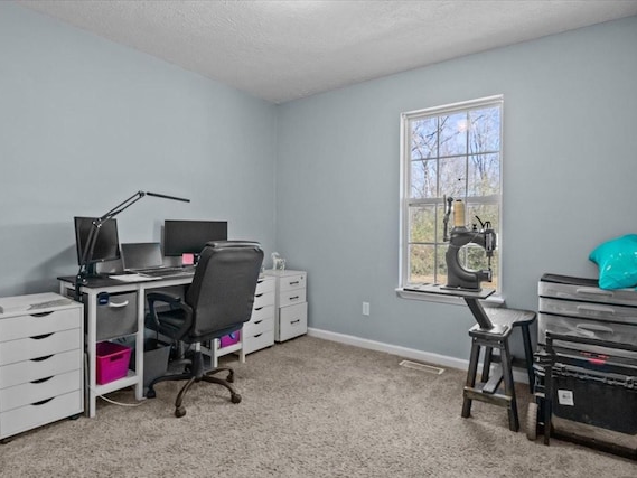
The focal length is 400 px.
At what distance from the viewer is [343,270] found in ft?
13.3

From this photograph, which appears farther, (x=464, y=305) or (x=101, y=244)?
(x=464, y=305)

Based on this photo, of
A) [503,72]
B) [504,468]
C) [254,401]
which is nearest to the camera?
[504,468]

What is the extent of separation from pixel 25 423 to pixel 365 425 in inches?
73.9

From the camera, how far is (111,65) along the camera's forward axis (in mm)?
3048

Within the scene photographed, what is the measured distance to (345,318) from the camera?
4036 mm

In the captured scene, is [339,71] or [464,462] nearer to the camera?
[464,462]

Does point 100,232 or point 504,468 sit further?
point 100,232

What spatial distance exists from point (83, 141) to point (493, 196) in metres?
3.14

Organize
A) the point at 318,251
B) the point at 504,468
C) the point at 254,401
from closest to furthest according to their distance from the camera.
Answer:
the point at 504,468, the point at 254,401, the point at 318,251

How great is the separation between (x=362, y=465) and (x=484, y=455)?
25.3 inches

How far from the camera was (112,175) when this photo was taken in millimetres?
3077

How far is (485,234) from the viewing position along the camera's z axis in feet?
7.76

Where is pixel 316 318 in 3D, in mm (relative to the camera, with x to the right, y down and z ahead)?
(-26, 835, 4243)

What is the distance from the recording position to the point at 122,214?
124 inches

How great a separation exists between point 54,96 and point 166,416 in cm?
227

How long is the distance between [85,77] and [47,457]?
247cm

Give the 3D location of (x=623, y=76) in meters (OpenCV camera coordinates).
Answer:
(2.01, -1.07, 2.72)

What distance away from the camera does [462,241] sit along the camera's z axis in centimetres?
236

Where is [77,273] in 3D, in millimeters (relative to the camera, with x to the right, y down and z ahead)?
(-1702, 245, 2811)

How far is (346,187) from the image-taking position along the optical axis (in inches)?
158

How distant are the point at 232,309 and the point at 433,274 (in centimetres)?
184

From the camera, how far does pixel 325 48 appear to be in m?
3.17
